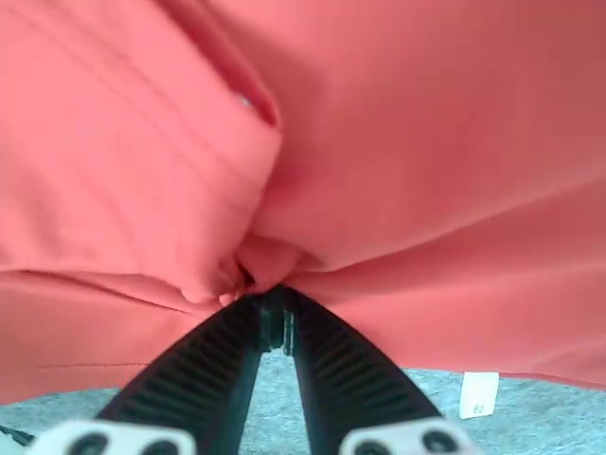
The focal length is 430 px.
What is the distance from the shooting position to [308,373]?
0.316 feet

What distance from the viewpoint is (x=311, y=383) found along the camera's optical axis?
93 millimetres

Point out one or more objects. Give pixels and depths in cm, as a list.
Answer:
- small white label (478,393): 18.9 cm

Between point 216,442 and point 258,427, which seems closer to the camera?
point 216,442

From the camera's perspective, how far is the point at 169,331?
15.2 cm

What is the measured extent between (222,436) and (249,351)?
0.080 feet

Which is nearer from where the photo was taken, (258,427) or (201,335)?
(201,335)

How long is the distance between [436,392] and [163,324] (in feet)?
0.39

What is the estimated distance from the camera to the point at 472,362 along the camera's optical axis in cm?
15.7

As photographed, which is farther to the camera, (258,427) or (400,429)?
(258,427)

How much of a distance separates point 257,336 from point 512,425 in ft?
0.55

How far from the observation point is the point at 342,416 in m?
0.08

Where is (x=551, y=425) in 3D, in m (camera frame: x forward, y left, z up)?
(0.217, -0.122, -0.100)

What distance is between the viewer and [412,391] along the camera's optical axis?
0.09 meters

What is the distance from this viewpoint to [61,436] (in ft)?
0.23

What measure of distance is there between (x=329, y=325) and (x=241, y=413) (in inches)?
1.17

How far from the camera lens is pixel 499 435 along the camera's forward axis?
224 millimetres

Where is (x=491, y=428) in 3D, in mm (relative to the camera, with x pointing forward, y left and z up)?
(217, -91, -102)
